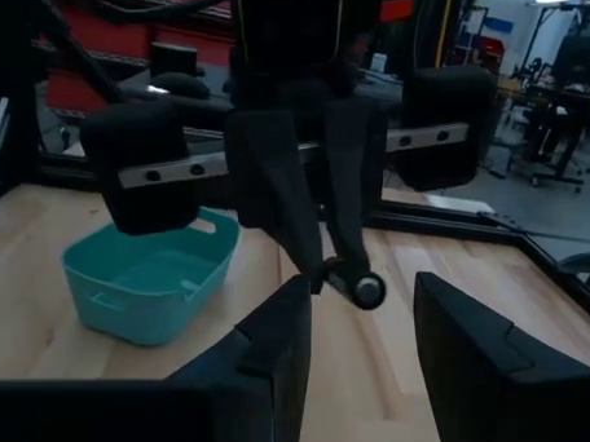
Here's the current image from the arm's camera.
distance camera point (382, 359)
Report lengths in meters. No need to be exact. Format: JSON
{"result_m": 0.4}
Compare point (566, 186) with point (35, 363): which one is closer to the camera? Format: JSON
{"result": "point (35, 363)"}
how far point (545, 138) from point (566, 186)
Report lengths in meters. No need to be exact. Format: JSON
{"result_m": 0.6}
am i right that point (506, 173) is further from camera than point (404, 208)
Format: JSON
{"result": true}
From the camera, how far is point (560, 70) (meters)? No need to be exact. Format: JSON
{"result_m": 4.6}
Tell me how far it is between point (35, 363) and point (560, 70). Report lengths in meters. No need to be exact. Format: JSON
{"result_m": 5.7}
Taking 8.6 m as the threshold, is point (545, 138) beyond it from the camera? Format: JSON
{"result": false}
